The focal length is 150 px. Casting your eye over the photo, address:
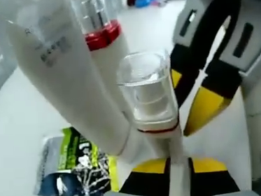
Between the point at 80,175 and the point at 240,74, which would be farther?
the point at 80,175

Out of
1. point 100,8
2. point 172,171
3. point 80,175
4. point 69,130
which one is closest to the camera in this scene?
point 100,8

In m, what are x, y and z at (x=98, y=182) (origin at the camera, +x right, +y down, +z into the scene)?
(-0.046, 0.099, 0.157)

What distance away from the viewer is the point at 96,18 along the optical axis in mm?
106

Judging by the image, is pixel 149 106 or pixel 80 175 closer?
pixel 149 106

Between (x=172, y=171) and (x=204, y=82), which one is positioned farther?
(x=172, y=171)

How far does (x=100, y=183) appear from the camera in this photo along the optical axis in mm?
156

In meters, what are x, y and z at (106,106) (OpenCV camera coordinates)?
(-0.019, 0.006, 0.116)

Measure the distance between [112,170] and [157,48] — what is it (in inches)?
10.61

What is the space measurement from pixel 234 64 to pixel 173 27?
1.232 ft

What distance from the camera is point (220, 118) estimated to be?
0.529ft

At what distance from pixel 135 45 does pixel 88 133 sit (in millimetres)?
308

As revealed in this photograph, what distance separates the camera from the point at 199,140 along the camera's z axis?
0.154 m

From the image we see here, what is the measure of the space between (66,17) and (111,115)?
8.1 cm

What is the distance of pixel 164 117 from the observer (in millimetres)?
81

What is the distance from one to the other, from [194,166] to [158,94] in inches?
2.26

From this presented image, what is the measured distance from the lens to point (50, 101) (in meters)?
0.082

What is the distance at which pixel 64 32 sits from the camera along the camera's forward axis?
0.081m

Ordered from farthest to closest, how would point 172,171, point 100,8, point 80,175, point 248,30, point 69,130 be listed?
point 69,130
point 80,175
point 172,171
point 100,8
point 248,30

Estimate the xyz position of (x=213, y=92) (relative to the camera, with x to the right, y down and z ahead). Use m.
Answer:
(0.055, -0.003, 0.088)

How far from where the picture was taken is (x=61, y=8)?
7.6 cm

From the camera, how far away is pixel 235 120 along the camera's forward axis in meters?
0.150

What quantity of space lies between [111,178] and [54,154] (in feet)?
0.364
